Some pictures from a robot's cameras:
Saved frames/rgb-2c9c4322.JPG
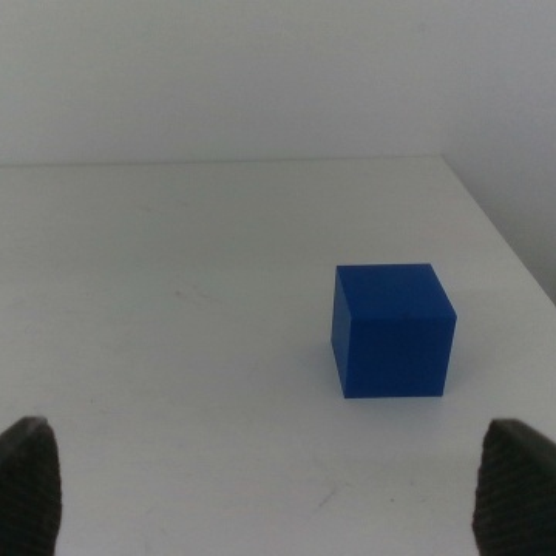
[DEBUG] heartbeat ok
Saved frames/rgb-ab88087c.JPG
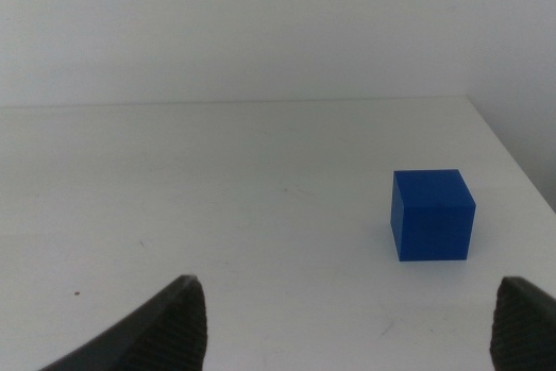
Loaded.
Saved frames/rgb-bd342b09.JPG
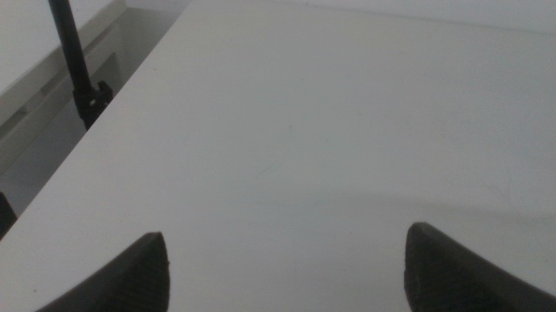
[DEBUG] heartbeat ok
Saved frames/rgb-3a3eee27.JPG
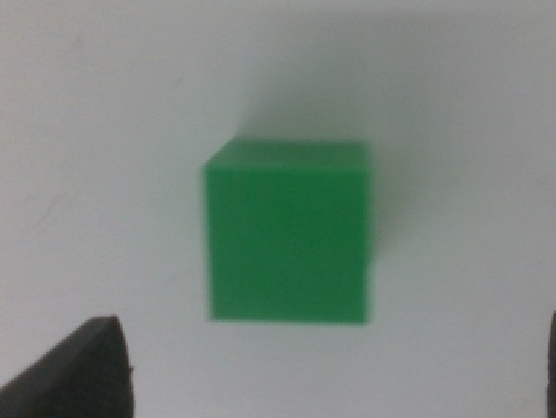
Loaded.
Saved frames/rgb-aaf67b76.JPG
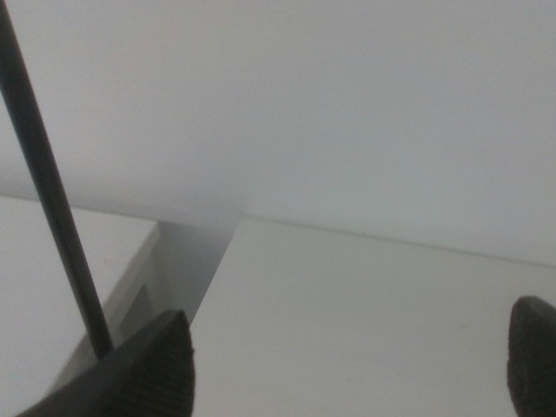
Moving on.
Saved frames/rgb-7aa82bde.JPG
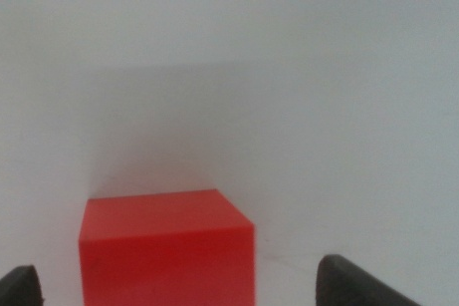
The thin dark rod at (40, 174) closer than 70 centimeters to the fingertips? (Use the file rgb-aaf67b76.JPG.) yes
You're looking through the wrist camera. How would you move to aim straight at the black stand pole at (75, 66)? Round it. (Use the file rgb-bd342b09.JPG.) Shift it 23 centimeters left and 1 centimeter up.
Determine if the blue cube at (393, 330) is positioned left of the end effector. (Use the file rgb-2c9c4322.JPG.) no
